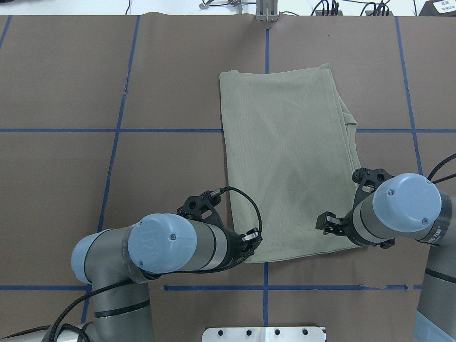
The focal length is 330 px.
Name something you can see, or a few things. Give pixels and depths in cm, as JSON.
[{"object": "aluminium frame post", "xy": [266, 10], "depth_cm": 99.1}]
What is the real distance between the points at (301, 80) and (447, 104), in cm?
41.3
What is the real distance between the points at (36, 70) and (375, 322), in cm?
112.8
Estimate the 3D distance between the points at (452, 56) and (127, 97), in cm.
95.4
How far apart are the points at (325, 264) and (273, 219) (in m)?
0.160
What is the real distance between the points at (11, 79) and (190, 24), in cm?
53.1
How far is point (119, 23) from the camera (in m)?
1.027
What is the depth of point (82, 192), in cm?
83.0
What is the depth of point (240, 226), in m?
0.752
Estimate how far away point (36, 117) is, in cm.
90.1
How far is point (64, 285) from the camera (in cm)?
75.2
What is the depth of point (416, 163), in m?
0.866
